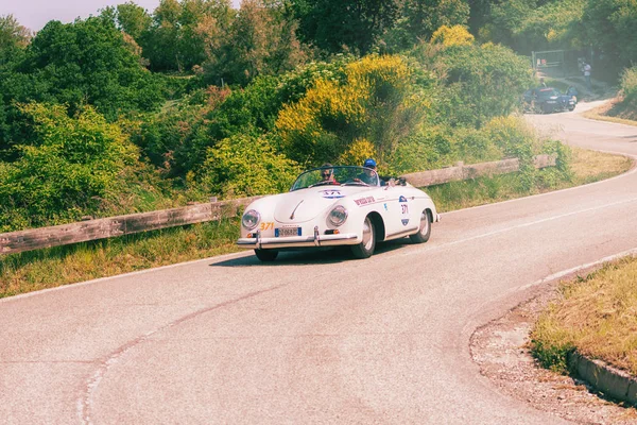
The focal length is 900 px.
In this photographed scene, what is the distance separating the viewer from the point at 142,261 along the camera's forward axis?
14086mm

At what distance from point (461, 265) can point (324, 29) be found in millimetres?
46422

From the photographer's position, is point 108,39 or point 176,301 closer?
point 176,301

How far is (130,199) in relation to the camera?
17.0 metres

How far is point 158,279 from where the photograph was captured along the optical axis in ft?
39.9

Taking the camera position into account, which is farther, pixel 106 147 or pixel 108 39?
pixel 108 39

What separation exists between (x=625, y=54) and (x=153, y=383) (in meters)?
70.3

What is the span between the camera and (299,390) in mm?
6688

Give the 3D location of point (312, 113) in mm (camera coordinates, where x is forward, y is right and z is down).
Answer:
(21938, -142, -2414)

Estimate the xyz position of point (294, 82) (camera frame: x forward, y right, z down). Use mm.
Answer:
(34062, -902, -4911)

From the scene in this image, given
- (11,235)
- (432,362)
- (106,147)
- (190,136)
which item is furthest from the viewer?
(190,136)

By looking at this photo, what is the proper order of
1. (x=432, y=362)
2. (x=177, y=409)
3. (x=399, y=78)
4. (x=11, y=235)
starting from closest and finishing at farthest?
(x=177, y=409) < (x=432, y=362) < (x=11, y=235) < (x=399, y=78)

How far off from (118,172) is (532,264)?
28.9 ft

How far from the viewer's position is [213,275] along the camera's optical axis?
485 inches

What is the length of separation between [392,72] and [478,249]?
942cm

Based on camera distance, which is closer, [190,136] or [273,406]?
[273,406]

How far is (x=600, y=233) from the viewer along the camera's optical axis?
50.0 ft

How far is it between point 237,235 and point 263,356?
8.36 m

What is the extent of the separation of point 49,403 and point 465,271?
6.76m

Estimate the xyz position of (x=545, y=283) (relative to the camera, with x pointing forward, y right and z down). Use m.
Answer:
(11.02, 2.77, 0.86)

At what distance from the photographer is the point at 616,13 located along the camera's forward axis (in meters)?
70.3

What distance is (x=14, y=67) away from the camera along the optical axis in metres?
71.7

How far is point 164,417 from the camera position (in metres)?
6.09
